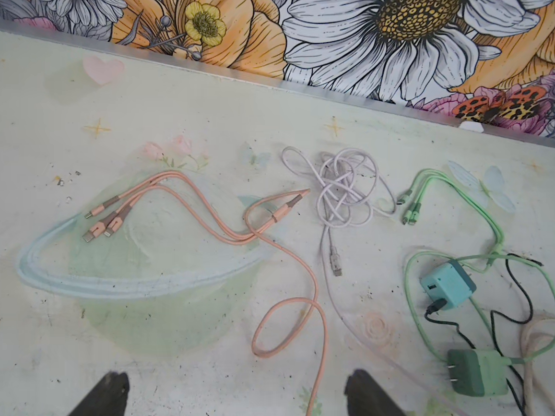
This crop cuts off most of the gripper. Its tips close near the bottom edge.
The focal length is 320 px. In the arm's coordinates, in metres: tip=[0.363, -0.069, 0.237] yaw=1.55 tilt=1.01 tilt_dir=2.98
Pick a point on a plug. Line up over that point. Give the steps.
Plug: pixel (474, 367)
Spot straight below the gripper: (177, 406)
Error right in the picture ≈ 0.296 m
Error up in the picture ≈ 0.030 m
Picture right, in the arm's axes = (cos(yaw), sin(yaw)) = (cos(1.55), sin(1.55)) = (0.021, 1.000)
Picture up, in the arm's axes = (-sin(yaw), cos(yaw)) = (-1.000, 0.021)
Move = error right × picture right + error up × picture up = 0.296 × (0.021, 1.000) + 0.030 × (-1.000, 0.021) = (-0.024, 0.297) m
Target = tip + move = (0.363, -0.069) + (-0.024, 0.297) = (0.339, 0.228) m
Distance to move = √((-0.024)² + 0.297²) = 0.298 m
Lined up before moving (within 0.02 m)? 0.298 ≥ 0.02, so no
